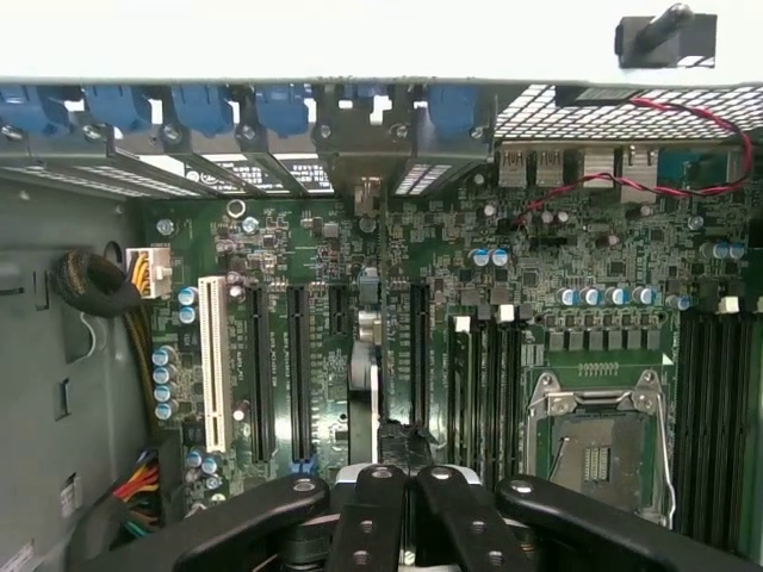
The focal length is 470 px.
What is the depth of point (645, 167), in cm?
20.9
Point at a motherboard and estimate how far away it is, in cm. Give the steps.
Pixel: (520, 333)
Opposite edges: (153, 329), (679, 345)
Apparent size = √((679 - 153)² + (345 - 329)²) = 526 px
True size ≈ 27.5 cm
Depth = focal length · true size / apparent size = 470 · 27.5 / 526 = 24.6 cm
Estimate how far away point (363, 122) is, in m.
0.123
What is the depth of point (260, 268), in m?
0.235
